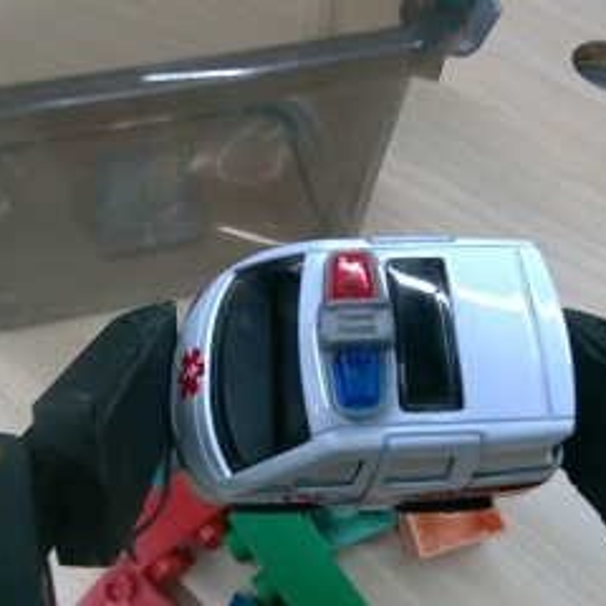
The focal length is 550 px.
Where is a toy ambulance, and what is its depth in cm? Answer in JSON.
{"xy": [377, 367], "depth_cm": 7.1}
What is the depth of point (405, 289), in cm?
7.7
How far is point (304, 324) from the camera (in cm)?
7.4
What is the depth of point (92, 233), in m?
0.191
